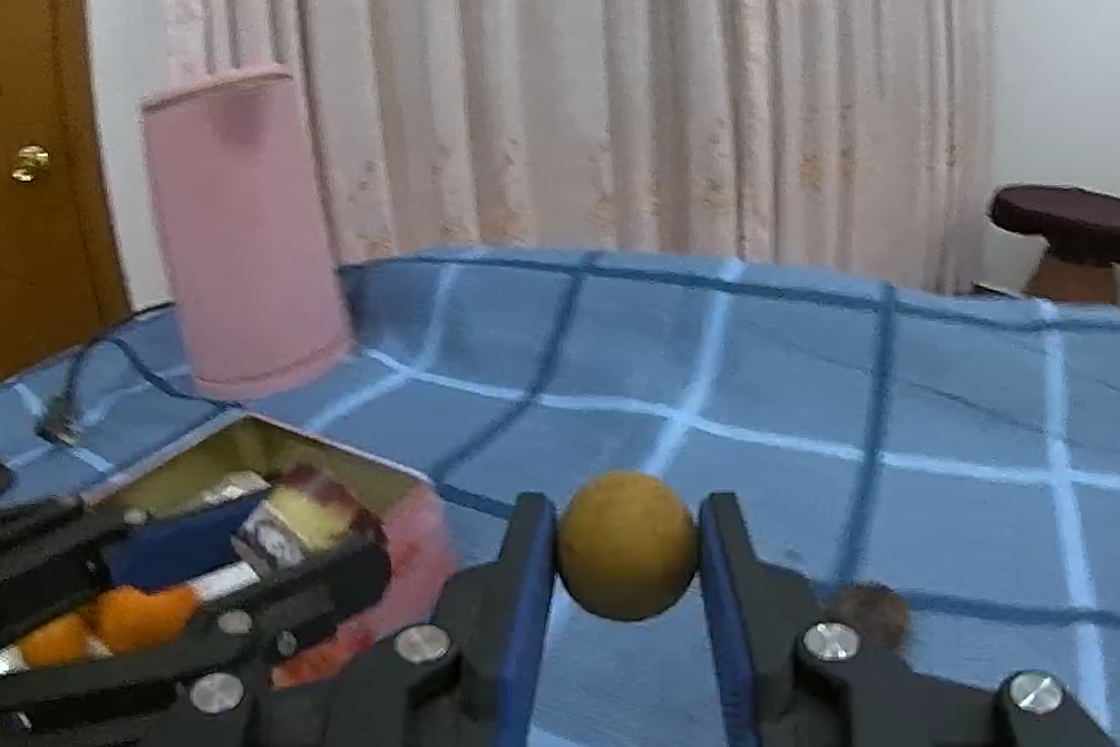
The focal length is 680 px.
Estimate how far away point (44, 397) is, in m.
0.399
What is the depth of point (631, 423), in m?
0.380
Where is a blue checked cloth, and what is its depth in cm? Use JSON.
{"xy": [1083, 493], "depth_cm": 28.0}
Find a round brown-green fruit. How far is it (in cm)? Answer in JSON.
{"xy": [625, 527], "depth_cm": 11.0}
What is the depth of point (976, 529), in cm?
27.5
